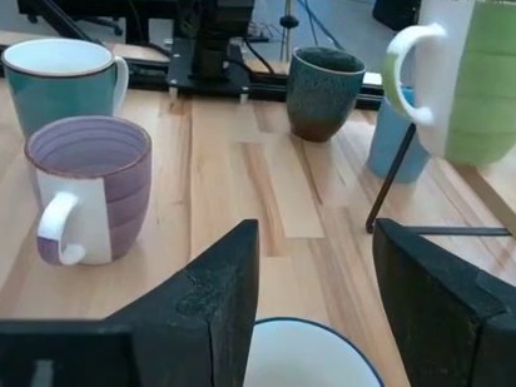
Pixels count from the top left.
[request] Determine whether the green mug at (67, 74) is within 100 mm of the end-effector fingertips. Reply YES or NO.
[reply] NO
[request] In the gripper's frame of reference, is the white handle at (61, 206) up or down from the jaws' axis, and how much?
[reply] The gripper's vertical error to the white handle at (61, 206), expressed in its own frame, is 65 mm down.
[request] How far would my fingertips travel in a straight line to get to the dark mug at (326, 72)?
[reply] The dark mug at (326, 72) lies roughly 418 mm from the fingertips.
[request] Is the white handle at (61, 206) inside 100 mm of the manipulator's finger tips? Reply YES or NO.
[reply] NO
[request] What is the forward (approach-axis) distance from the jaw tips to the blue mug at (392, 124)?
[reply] In the pointing direction, the distance still to close between the jaws and the blue mug at (392, 124) is 383 mm.
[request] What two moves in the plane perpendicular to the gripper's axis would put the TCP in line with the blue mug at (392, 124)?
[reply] In the gripper's own frame, pointing the fingers straight at the blue mug at (392, 124) calls for a shift of 121 mm to the right and 73 mm down.
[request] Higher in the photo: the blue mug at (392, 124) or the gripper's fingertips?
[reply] In the photo, the blue mug at (392, 124) appears higher than the gripper's fingertips.
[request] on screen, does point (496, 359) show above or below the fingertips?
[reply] Point (496, 359) appears below the fingertips in the frame.
